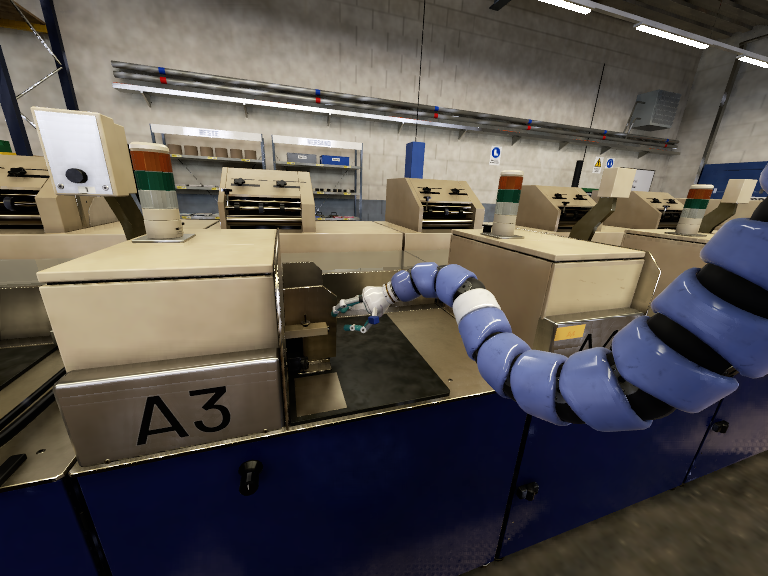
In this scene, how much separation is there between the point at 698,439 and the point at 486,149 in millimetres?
5534

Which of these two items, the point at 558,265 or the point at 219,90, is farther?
the point at 219,90

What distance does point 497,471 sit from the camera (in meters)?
1.007

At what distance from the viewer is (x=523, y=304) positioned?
99.1 centimetres

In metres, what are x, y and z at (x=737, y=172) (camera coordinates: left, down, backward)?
(-7.334, -2.396, -6.217)

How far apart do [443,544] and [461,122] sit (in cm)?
602.4

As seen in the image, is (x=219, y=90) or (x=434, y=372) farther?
(x=219, y=90)

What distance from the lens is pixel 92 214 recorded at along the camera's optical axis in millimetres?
1598

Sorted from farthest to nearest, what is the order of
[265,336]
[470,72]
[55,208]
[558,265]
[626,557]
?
1. [470,72]
2. [55,208]
3. [626,557]
4. [558,265]
5. [265,336]

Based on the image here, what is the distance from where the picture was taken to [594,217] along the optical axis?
1764 millimetres

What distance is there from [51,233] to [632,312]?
2.386 metres

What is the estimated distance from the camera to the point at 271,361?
0.636m

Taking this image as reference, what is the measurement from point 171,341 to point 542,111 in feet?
23.980

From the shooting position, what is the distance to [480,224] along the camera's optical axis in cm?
207.9

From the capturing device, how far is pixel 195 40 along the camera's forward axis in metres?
4.008

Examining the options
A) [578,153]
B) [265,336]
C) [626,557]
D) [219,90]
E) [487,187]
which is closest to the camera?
[265,336]

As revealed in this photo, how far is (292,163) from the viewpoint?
14.524 ft

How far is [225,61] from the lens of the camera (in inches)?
164.18

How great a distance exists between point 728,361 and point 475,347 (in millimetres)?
318

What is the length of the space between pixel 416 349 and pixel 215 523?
2.364 ft

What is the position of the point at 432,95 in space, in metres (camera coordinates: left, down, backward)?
(-0.836, -3.316, -5.163)

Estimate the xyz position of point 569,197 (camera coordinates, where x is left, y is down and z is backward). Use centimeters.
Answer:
(-150.6, -73.5, -243.2)

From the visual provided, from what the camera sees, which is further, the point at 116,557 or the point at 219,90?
the point at 219,90
